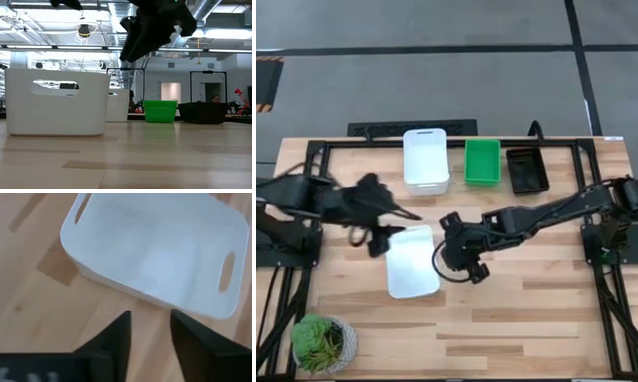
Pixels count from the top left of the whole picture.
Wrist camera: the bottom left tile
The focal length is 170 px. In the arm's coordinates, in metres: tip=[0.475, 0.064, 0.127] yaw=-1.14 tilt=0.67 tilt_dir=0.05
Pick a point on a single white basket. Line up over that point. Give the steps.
Single white basket: pixel (158, 251)
Going straight down, the gripper lands at: (112, 325)
Gap right in the picture ≈ 0.071 m
Gap up in the picture ≈ 0.118 m
Picture right, in the arm's axes = (cos(yaw), sin(yaw)) = (cos(-1.14), sin(-1.14)) = (0.418, -0.909)
Picture up, in the arm's axes = (-sin(yaw), cos(yaw)) = (0.909, 0.418)
Move = gap right * picture right + gap up * picture up = 0.071 * (0.418, -0.909) + 0.118 * (0.909, 0.418) = (0.137, -0.015) m
Target = tip + move = (0.475, 0.064) + (0.137, -0.015) = (0.612, 0.049) m
Length of the move = sqrt(0.137^2 + (-0.015)^2) = 0.138 m
Lined up already (within 0.02 m)? 0.138 >= 0.02, so no
